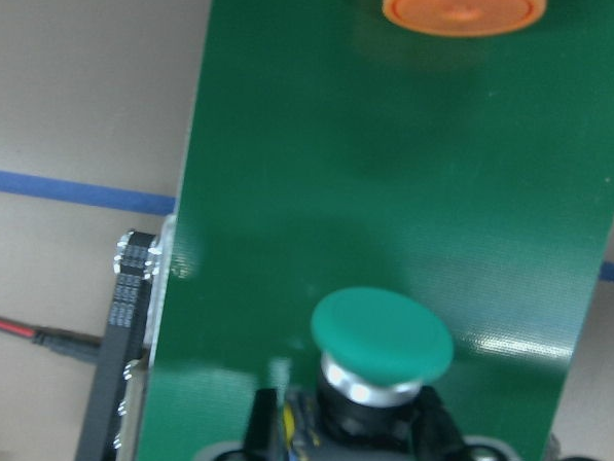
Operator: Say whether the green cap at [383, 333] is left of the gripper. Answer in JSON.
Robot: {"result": false}
